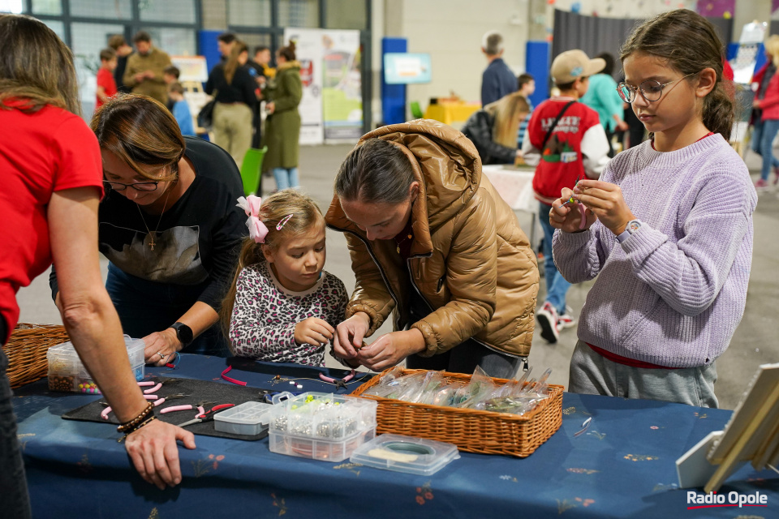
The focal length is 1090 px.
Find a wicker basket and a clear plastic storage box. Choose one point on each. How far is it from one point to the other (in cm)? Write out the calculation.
Wicker basket: pixel (469, 422), depth: about 215.4 cm
Clear plastic storage box: pixel (320, 426), depth: about 214.6 cm
Difference across the image: about 29.4 cm
Depth difference = 215.4 - 214.6 = 0.8 cm
Straight-line distance = sqrt(difference across the image^2 + depth difference^2) = sqrt(29.4^2 + 0.8^2) = 29.4 cm
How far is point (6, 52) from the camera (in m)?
2.070
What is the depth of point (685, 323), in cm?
235.3
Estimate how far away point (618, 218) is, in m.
2.267
